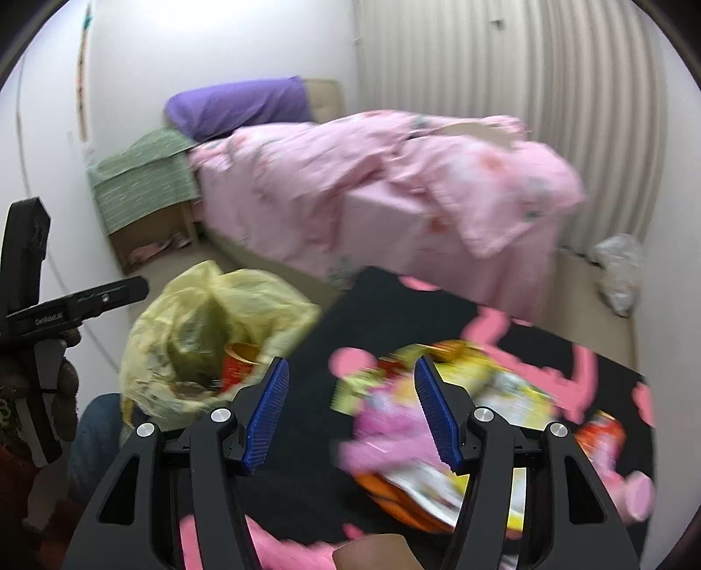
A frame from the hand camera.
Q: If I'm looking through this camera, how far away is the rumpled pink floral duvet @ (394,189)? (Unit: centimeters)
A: 50.8cm.
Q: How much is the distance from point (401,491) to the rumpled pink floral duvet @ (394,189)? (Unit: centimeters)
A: 50.2cm.
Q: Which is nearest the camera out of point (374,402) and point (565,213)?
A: Point (374,402).
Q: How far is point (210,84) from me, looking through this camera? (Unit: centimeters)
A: 133.9cm.
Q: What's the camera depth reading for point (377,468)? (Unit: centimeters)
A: 15.3cm.
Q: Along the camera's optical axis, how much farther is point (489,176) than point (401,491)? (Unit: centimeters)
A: 19.1cm.
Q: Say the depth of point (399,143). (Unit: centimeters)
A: 52.0cm.
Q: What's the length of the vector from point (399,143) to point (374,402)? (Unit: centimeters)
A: 53.2cm.
